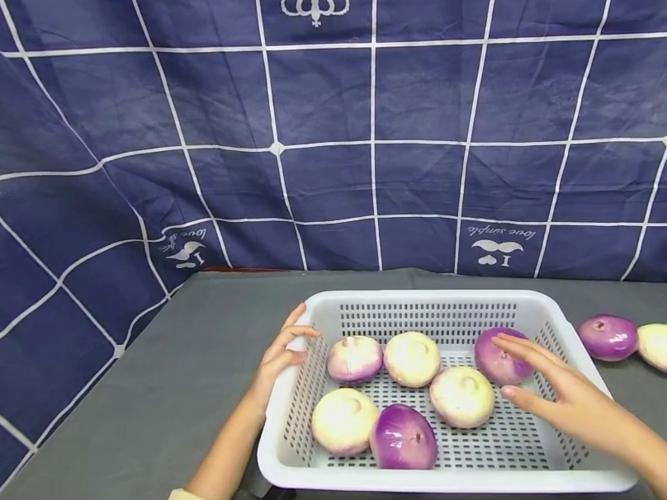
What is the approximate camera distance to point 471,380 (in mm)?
438

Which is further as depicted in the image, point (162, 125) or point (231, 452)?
point (162, 125)

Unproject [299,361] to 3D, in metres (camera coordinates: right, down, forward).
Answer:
(-0.037, 0.143, 0.457)

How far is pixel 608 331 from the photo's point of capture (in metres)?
0.48

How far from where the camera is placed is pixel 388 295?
54.0cm

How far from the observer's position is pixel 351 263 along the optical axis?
0.76 metres

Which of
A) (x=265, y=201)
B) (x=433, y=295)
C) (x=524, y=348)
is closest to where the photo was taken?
(x=524, y=348)

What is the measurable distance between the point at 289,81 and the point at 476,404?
542mm

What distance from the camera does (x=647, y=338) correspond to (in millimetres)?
472

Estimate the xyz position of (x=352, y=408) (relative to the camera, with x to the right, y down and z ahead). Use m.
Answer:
(0.023, 0.196, 0.433)

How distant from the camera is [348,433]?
1.387 ft

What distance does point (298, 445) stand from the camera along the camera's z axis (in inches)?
16.57

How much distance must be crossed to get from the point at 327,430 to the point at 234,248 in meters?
0.45

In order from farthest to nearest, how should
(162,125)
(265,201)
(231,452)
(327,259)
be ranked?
(327,259) → (265,201) → (162,125) → (231,452)

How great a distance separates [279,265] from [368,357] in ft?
1.14

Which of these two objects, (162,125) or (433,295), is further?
(162,125)

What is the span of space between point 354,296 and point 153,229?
1.176 feet

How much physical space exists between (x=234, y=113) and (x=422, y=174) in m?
0.31

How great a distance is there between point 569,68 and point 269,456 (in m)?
0.62

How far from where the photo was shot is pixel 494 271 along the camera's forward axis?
27.88 inches

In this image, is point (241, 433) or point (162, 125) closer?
point (241, 433)

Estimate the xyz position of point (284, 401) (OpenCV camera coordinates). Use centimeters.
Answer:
(-4.9, 17.5, 41.5)

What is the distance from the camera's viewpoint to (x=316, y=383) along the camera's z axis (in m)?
0.50
